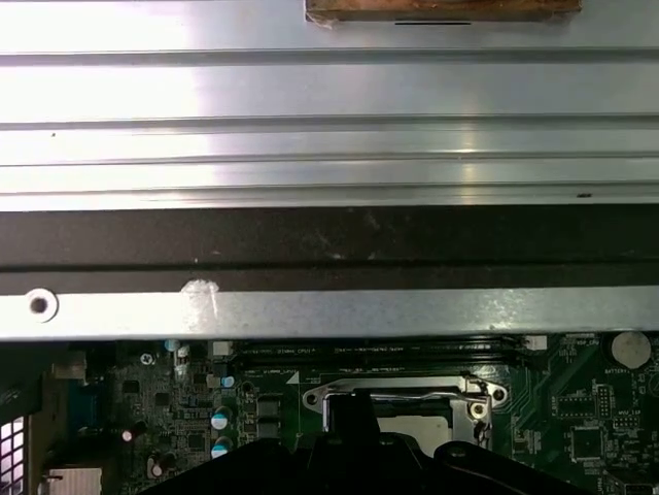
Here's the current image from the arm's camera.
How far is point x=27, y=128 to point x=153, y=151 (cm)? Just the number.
7.1
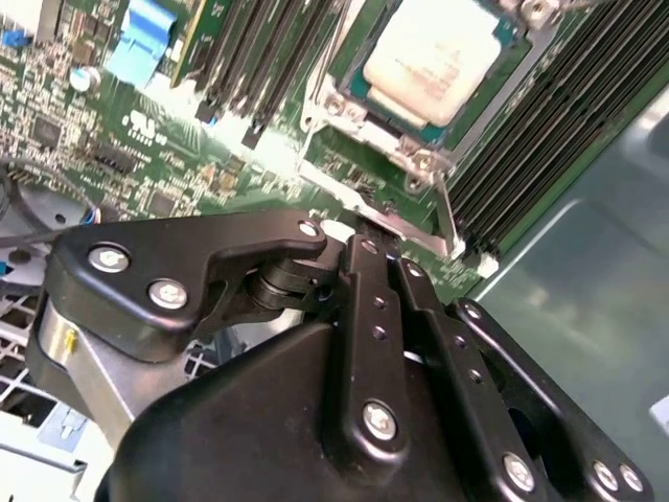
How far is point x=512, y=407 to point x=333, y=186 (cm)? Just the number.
12.0
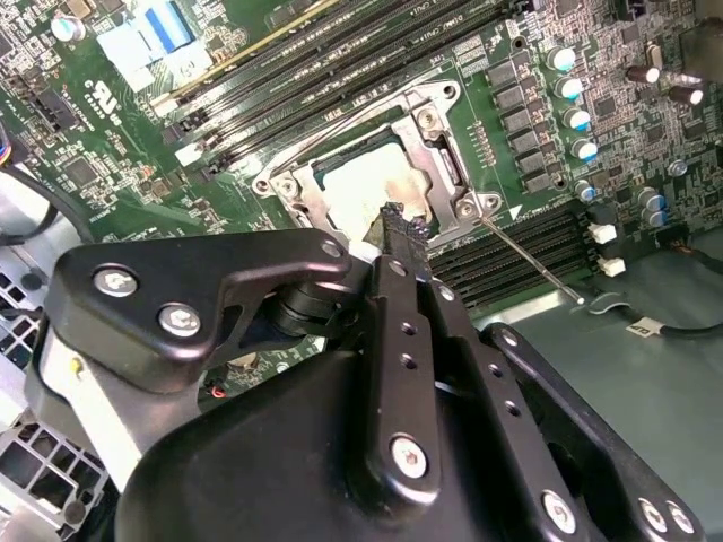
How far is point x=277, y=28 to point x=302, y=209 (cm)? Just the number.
7.6
